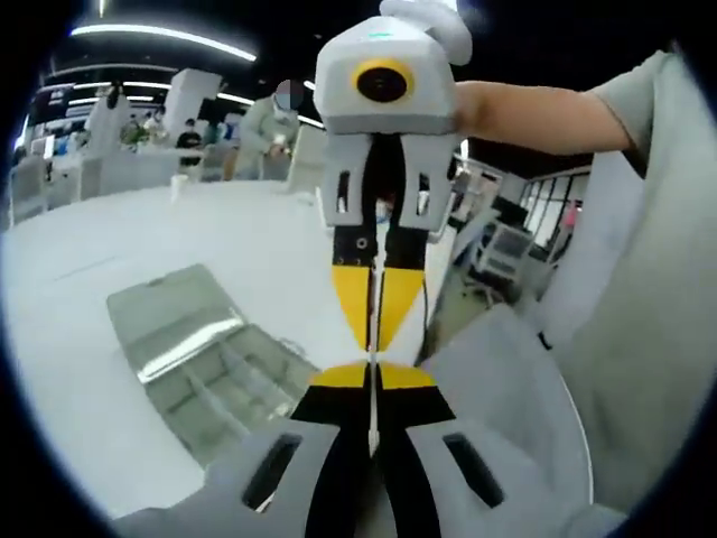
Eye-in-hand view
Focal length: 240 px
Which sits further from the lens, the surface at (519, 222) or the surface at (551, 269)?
the surface at (519, 222)
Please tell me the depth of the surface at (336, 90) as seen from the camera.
9.3 cm
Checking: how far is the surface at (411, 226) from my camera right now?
12.2 cm
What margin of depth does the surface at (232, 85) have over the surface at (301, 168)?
188.8 cm
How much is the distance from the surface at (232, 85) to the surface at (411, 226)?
508.1 cm
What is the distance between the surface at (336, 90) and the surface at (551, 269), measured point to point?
297.5 cm
